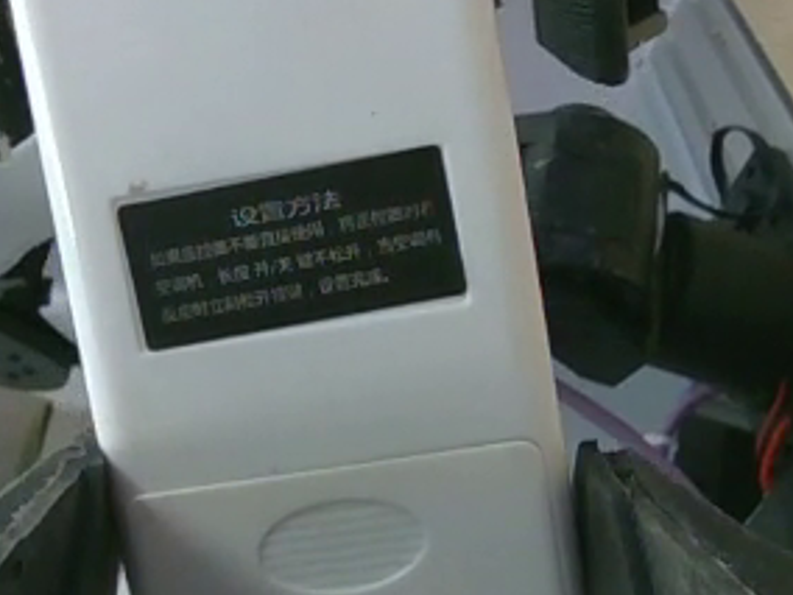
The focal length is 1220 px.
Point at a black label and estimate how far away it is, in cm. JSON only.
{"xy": [311, 247], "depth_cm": 13.3}
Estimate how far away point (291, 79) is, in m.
0.131
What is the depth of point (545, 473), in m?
0.136
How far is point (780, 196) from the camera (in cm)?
52.1
